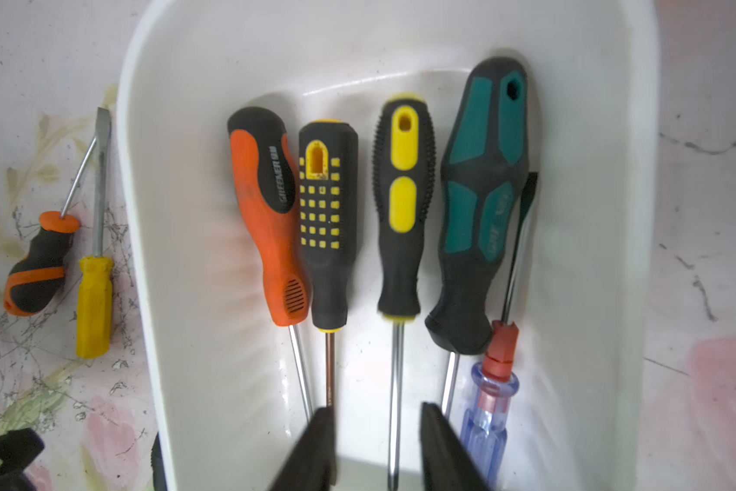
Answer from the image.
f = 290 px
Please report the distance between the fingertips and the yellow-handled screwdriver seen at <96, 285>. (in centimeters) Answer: 22.2
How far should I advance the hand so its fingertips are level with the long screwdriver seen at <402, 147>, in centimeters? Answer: 5.9
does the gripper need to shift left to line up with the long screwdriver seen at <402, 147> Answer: nope
